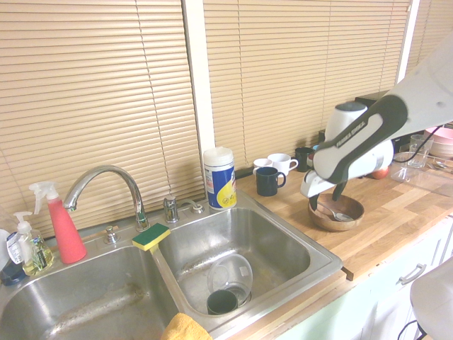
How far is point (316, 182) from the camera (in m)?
0.76
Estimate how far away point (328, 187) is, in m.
0.81
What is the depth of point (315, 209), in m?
0.86
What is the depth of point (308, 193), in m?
0.78
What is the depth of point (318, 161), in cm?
62.8
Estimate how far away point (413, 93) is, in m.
0.44
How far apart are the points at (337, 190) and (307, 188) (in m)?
0.16
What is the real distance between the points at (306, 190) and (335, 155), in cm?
20.8
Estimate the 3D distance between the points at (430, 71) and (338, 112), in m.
0.24
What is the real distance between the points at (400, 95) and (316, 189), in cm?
37.1
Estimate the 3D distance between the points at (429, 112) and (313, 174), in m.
0.35
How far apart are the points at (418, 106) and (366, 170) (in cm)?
19.6
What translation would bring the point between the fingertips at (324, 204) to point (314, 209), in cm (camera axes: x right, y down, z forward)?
-4.1, 1.2, -3.0
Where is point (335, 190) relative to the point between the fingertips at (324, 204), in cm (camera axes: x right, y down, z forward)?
3.1, -4.3, -0.7
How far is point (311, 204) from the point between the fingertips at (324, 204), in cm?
5.6
